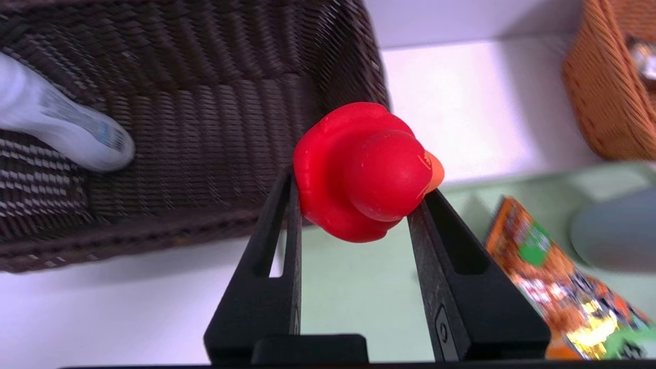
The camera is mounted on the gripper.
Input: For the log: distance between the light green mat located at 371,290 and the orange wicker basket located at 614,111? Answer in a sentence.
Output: That's roughly 0.282 m.
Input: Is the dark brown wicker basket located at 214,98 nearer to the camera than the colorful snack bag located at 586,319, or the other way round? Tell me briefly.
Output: The colorful snack bag, it seems.
